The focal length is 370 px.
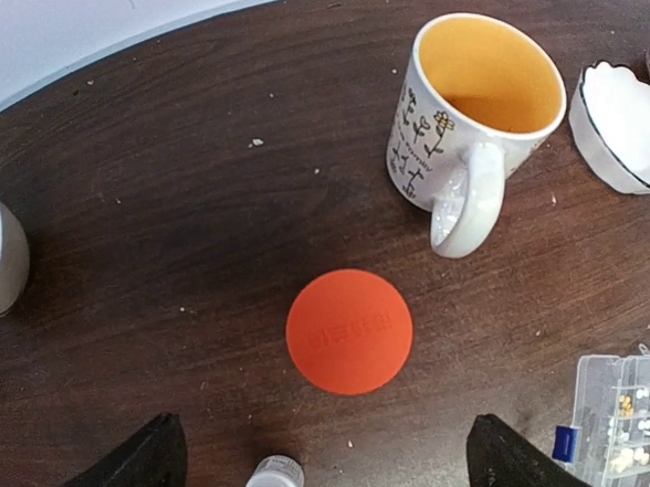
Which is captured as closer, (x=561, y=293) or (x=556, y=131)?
(x=561, y=293)

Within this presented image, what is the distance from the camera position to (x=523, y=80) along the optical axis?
0.623ft

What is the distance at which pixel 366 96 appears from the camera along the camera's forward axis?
0.981 ft

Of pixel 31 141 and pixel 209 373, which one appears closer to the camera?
pixel 209 373

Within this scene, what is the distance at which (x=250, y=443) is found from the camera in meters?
0.230

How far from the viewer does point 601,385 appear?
0.754ft

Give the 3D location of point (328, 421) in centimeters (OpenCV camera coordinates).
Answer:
(0.3, 12.1, 23.4)

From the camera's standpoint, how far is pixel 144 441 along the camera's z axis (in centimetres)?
7.4

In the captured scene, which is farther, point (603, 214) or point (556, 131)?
point (556, 131)

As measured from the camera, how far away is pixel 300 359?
14.4 cm

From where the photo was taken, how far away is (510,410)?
9.11 inches

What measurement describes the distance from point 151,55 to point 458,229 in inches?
13.33

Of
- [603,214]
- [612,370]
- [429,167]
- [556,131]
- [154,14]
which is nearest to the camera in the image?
[429,167]

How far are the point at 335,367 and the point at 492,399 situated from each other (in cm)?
16.1

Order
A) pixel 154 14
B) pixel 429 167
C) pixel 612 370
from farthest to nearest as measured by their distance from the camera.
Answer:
pixel 154 14 → pixel 612 370 → pixel 429 167

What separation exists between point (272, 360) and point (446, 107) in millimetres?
191

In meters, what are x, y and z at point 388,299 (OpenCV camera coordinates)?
(0.026, 0.023, 0.149)

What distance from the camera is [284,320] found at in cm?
25.2

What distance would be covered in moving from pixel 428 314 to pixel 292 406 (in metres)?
0.114

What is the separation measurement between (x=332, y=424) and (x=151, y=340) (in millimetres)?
144

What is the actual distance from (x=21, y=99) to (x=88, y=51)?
10.3 centimetres

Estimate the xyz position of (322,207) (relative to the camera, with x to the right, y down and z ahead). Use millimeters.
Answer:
(-2, -27, 273)

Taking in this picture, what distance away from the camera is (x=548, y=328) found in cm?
24.6
